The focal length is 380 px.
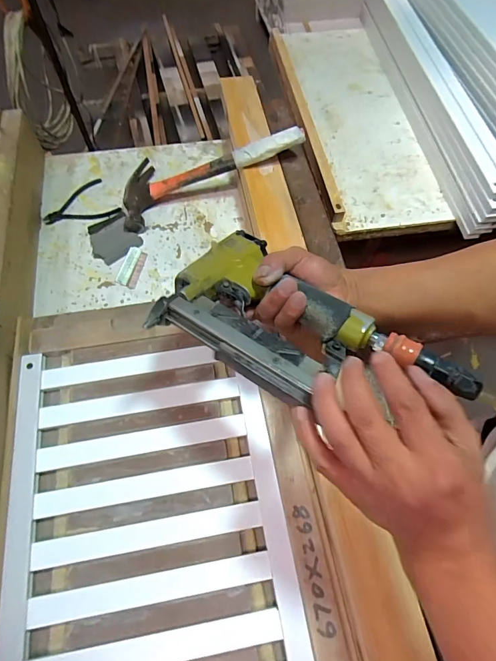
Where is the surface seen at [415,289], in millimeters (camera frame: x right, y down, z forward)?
(157, -39, 367)

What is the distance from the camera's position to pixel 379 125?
0.732 m

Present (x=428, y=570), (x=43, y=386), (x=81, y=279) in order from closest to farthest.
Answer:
(x=428, y=570) < (x=43, y=386) < (x=81, y=279)

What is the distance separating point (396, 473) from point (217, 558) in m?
0.245

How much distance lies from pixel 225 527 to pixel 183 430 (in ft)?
0.358

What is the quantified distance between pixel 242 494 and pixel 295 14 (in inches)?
82.86

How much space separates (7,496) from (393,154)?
2.537 feet

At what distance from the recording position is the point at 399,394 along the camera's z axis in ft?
0.756

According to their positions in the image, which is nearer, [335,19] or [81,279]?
[81,279]

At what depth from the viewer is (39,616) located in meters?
0.357

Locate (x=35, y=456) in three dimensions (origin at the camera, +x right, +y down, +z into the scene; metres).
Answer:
(-0.232, 0.138, 0.417)

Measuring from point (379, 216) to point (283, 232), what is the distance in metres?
0.201

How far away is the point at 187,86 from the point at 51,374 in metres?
1.770

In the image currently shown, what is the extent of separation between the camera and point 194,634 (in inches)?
13.99

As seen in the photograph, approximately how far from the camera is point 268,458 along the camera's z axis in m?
0.422

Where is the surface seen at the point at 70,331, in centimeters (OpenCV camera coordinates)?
(-22.5, 0.1, 48.1)

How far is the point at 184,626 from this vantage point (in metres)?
0.359

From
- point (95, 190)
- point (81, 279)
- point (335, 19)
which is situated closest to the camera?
point (81, 279)

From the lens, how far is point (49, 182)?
24.54 inches

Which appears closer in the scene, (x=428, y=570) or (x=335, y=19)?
(x=428, y=570)

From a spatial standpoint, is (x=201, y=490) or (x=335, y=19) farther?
(x=335, y=19)

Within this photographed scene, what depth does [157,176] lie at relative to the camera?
25.25 inches

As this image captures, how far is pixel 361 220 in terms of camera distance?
2.070 ft
